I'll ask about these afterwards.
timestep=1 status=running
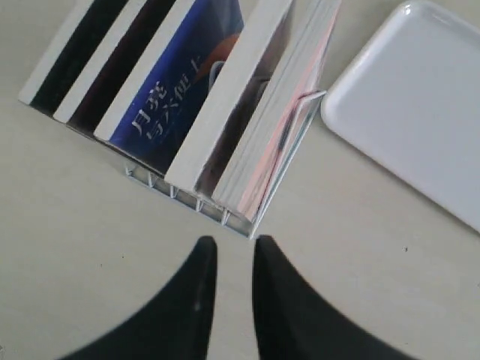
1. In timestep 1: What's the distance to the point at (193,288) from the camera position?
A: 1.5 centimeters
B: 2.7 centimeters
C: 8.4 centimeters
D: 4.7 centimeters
C: 8.4 centimeters
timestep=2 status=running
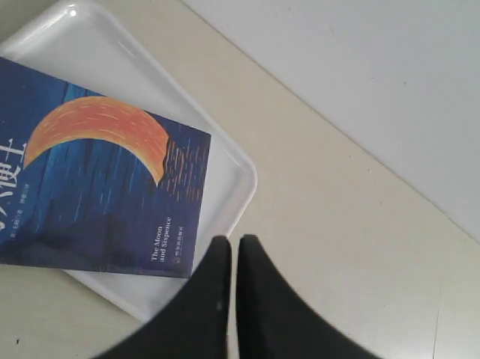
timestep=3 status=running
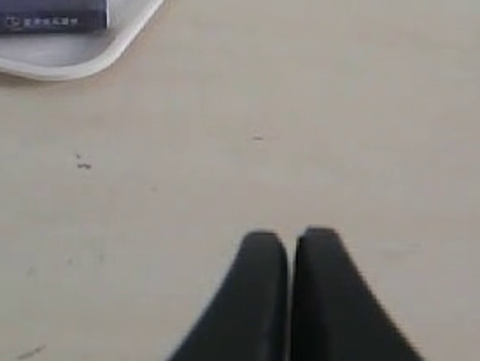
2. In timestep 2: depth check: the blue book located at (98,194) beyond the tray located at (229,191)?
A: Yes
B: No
B: No
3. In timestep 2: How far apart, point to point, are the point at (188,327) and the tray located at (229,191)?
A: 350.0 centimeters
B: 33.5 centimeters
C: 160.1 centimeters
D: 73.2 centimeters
B: 33.5 centimeters
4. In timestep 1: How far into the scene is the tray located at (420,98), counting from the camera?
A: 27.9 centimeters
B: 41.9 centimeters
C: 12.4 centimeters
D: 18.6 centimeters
B: 41.9 centimeters
